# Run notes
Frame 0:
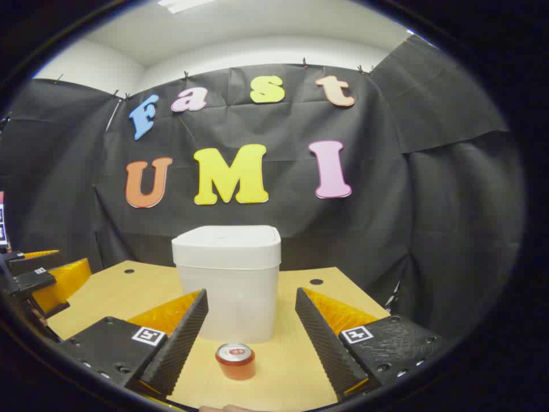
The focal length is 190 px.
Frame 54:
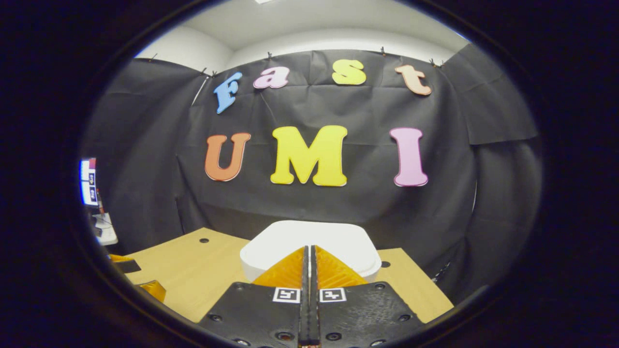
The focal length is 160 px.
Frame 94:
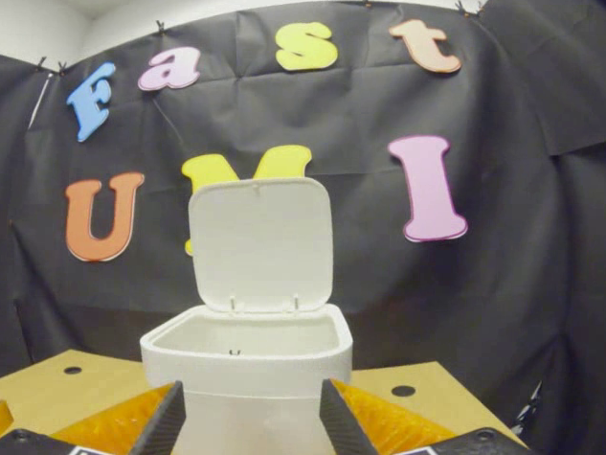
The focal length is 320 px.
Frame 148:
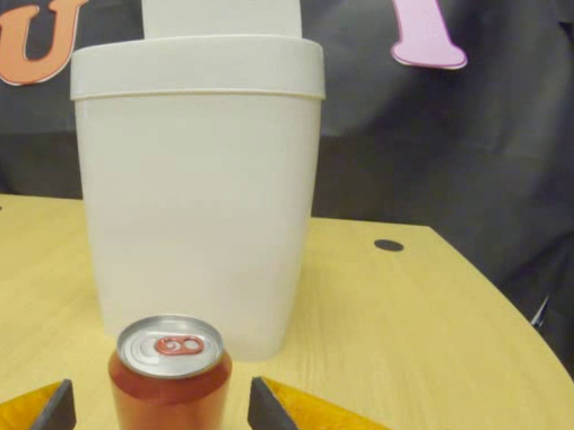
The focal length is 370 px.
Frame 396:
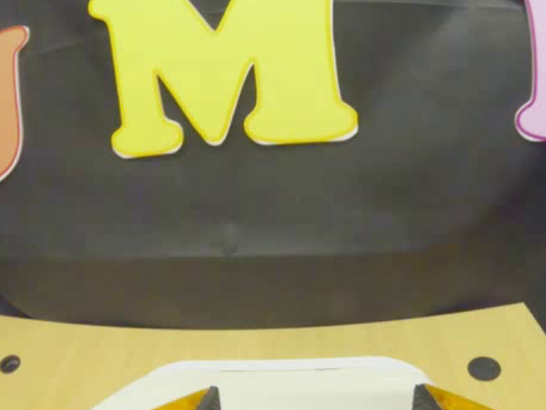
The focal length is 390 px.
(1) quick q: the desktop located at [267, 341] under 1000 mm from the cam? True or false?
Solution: true
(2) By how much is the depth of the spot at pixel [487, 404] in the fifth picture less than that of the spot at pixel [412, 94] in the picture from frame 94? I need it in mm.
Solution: 331
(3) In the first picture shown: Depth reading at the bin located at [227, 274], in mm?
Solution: 287
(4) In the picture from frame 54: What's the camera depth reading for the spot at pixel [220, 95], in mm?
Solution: 761
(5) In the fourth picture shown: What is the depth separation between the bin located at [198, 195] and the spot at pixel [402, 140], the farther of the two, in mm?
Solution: 451
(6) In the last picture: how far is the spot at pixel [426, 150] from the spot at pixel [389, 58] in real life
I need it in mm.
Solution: 143
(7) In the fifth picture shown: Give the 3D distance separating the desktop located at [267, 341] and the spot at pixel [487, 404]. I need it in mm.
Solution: 375
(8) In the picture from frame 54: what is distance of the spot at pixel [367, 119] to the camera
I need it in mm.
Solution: 631
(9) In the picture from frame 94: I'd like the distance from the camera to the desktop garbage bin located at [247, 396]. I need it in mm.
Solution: 222
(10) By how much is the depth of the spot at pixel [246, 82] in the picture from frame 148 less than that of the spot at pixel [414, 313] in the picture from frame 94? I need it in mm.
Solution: 471
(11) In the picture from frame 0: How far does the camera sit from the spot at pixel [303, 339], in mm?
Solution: 333
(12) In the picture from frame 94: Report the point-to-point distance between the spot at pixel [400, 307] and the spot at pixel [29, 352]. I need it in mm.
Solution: 1273
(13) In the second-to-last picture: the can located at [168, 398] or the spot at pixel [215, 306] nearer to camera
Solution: can located at [168, 398]
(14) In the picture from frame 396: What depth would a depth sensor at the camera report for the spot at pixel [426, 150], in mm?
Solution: 464
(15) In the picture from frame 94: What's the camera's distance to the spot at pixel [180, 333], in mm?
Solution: 325
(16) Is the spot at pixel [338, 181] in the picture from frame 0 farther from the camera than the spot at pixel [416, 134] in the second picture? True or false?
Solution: true
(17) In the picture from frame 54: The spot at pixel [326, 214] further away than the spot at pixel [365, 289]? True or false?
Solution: true
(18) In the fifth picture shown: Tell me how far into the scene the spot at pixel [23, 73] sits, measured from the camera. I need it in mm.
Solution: 479
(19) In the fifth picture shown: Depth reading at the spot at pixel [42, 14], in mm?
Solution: 438
